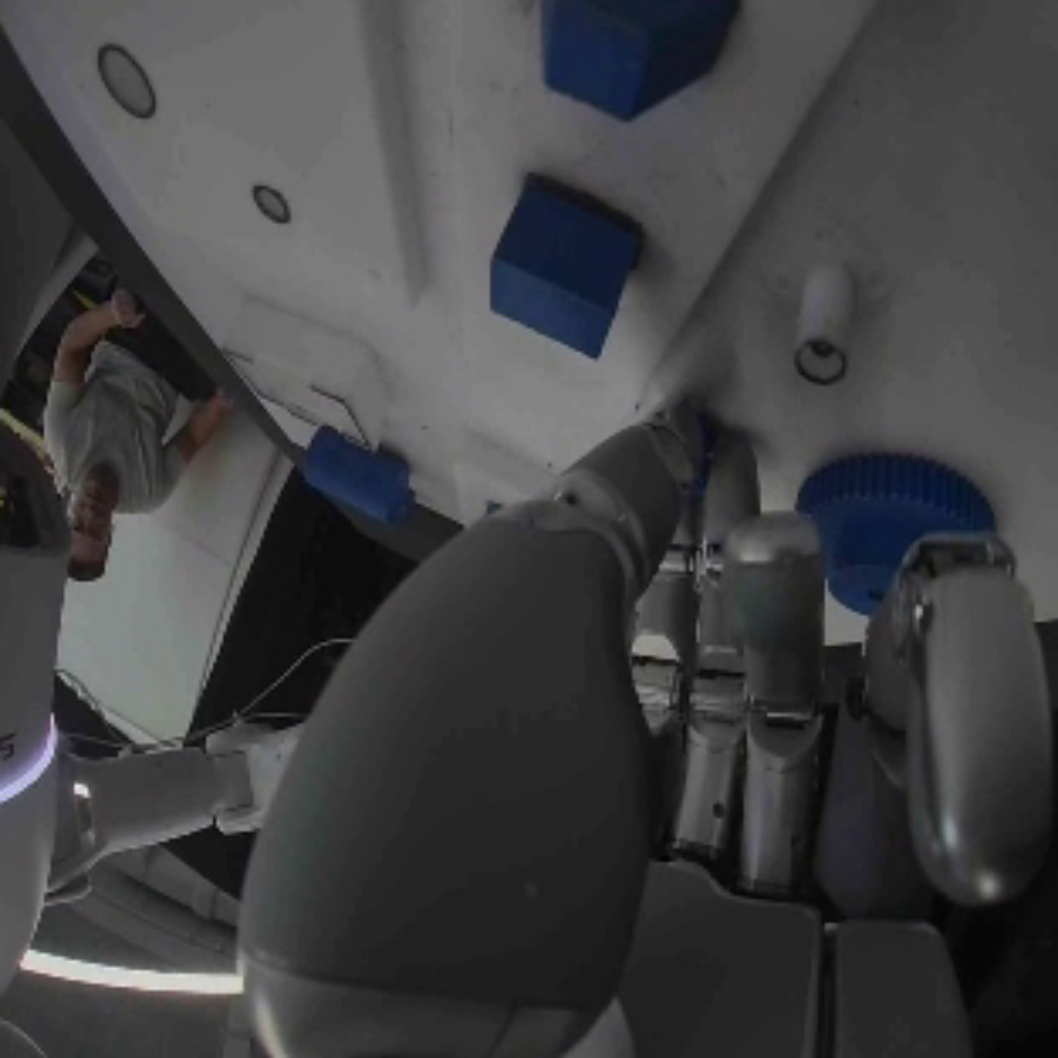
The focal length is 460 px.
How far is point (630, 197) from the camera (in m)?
0.065
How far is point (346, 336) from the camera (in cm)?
15.3
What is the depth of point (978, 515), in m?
0.091
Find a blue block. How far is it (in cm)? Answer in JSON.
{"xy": [562, 261], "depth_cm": 6.7}
